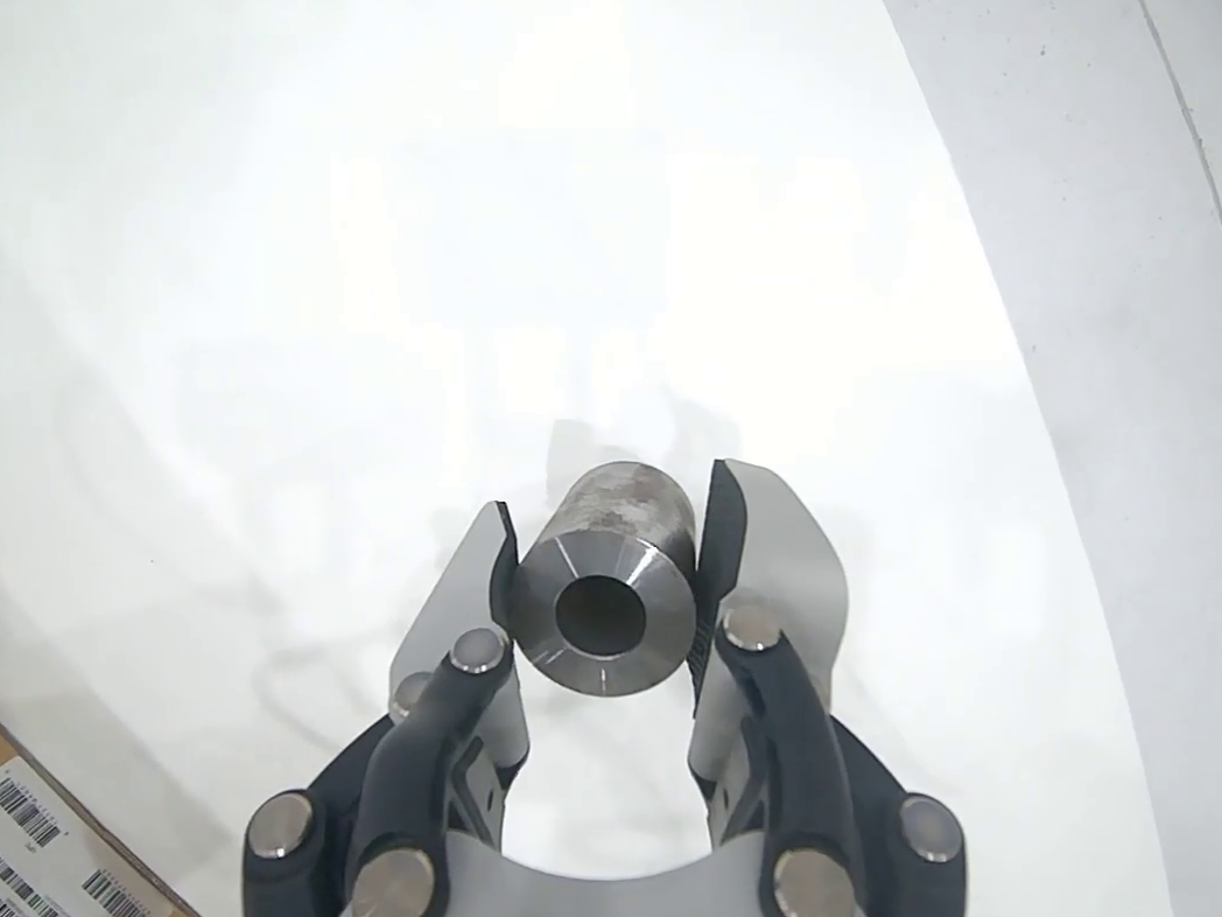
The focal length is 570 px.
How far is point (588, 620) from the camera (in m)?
0.105
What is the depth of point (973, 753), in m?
0.174
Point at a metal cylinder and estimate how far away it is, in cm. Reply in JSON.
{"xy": [603, 595], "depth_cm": 10.4}
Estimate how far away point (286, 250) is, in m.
0.144
